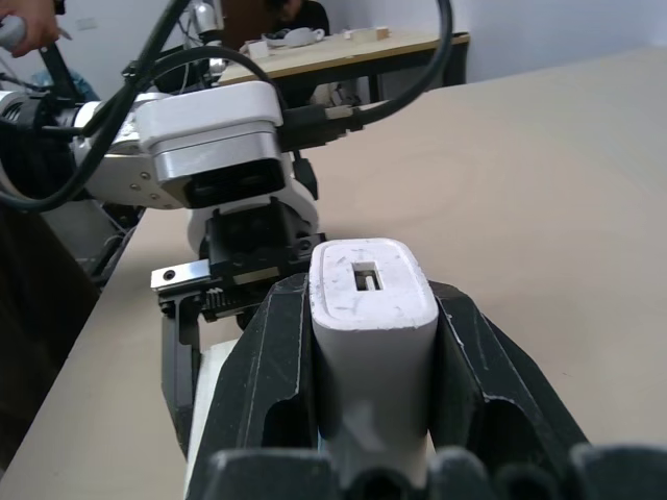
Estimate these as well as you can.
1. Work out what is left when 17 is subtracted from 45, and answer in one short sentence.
Subtracting 17 from 45 leaves 28.
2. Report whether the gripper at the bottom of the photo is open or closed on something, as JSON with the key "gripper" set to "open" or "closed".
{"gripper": "closed"}
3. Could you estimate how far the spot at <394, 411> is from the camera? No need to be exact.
Approx. 7 centimetres
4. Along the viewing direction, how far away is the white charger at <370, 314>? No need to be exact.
Approx. 7 centimetres
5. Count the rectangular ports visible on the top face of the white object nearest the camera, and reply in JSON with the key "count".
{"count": 1}
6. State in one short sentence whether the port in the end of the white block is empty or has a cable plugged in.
The port is empty, with no cable plugged in.
